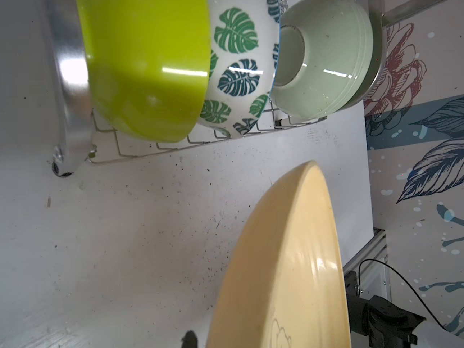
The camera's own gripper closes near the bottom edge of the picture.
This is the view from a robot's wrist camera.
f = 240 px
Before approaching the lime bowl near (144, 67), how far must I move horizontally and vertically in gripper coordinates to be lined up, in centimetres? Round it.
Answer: Left: 3 cm / up: 9 cm
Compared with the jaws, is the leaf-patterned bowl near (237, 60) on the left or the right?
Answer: Right
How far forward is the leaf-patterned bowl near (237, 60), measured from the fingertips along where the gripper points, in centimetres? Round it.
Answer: 11 cm
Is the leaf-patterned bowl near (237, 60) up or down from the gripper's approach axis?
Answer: Up
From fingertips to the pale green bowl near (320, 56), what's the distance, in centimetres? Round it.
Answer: 24 cm
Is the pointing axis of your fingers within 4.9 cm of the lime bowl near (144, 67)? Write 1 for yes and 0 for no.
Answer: 0
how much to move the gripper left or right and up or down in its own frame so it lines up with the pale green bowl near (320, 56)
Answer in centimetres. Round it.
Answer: Right: 10 cm / up: 10 cm
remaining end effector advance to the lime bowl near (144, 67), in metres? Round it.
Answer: 0.08 m
